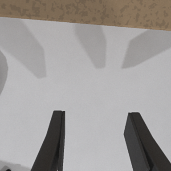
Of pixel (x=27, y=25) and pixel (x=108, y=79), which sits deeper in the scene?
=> pixel (x=108, y=79)
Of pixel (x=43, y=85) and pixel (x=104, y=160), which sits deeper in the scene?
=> pixel (x=104, y=160)
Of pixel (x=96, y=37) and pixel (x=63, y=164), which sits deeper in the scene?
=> pixel (x=63, y=164)
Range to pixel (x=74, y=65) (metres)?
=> 0.15 m
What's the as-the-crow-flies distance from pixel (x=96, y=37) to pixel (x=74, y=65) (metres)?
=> 0.03 m
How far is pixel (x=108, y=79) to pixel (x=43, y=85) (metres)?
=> 0.05 m
